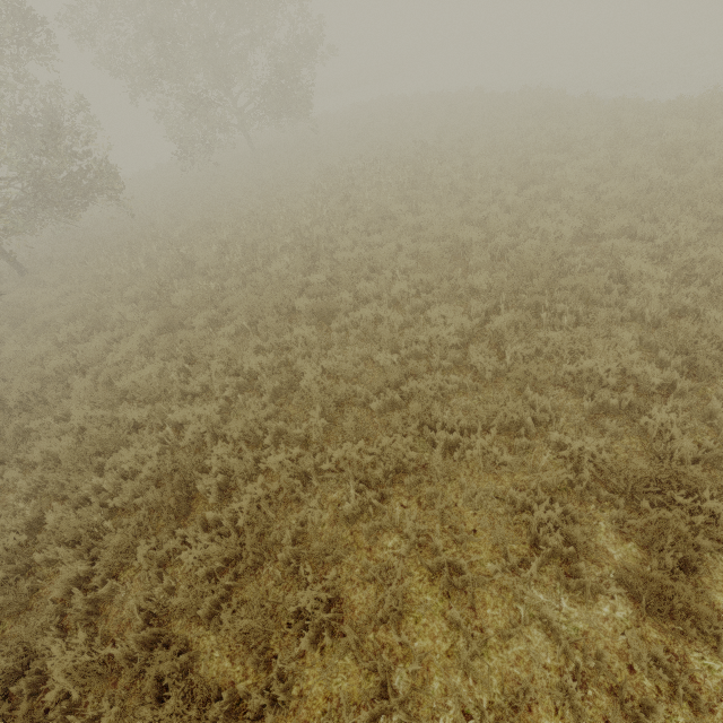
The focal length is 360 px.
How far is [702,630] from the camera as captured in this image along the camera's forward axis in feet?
10.3

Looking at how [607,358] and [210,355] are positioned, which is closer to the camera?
[607,358]

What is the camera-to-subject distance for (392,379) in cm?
573

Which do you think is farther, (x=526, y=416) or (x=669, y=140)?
(x=669, y=140)

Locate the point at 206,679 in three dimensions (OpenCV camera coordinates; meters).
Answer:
(-1.56, 3.19, 3.63)

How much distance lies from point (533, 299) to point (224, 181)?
716 inches

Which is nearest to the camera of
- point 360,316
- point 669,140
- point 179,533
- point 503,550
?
point 503,550

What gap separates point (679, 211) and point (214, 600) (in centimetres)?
1044

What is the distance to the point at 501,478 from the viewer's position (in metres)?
4.64

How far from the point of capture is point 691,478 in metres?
3.62

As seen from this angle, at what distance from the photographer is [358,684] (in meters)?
3.48

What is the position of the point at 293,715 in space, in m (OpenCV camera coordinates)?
(-0.65, 3.36, 3.43)

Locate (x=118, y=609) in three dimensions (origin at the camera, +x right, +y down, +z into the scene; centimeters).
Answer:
(-305, 311, 453)

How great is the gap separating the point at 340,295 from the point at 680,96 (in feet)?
44.9

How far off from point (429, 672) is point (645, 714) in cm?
171

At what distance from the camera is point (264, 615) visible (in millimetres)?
4047

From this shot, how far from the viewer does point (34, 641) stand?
4.19 metres

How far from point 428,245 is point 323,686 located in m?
8.30

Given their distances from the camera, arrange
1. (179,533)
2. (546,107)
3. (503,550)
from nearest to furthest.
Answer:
(503,550)
(179,533)
(546,107)

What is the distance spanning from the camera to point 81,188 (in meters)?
13.7

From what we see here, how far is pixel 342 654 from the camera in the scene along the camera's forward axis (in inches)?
138

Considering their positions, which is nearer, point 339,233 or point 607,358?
point 607,358

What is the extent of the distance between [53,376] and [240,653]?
26.1 ft
